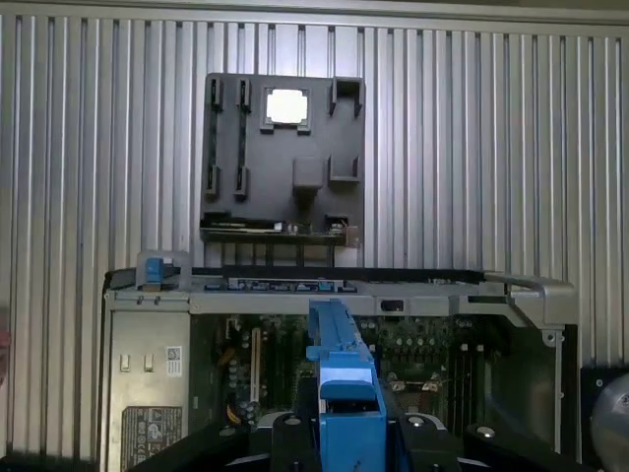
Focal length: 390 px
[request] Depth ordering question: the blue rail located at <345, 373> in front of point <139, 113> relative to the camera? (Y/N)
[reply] Y
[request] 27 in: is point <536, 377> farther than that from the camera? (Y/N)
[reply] N
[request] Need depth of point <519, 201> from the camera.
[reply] 51.8 cm
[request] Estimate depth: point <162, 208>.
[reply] 48.8 cm
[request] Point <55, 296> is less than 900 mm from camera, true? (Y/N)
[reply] Y
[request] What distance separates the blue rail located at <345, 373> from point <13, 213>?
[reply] 54.3 cm
